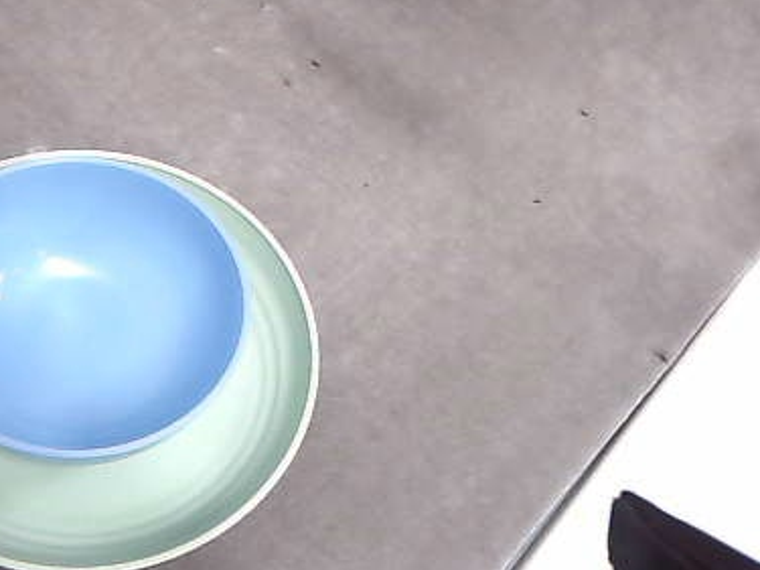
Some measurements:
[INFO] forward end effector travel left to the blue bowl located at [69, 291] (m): 0.28
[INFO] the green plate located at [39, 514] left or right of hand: left
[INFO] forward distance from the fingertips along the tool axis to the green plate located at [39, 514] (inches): 8
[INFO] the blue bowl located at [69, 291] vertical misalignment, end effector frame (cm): down: 7
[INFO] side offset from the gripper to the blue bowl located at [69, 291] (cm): left: 9
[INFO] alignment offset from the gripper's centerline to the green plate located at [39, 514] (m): left: 0.09, then down: 0.14
